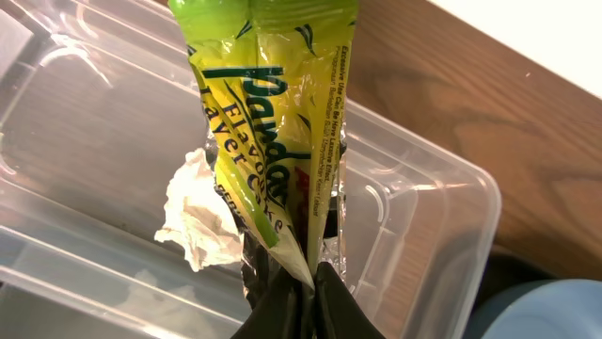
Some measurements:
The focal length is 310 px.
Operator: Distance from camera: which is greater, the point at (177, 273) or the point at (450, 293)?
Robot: point at (450, 293)
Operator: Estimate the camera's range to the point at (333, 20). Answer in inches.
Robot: 2.7
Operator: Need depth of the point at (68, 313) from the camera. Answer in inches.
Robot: 8.4
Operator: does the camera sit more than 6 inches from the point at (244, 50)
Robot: no
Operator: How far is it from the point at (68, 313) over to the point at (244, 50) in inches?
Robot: 9.6
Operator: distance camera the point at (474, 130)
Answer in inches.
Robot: 11.1
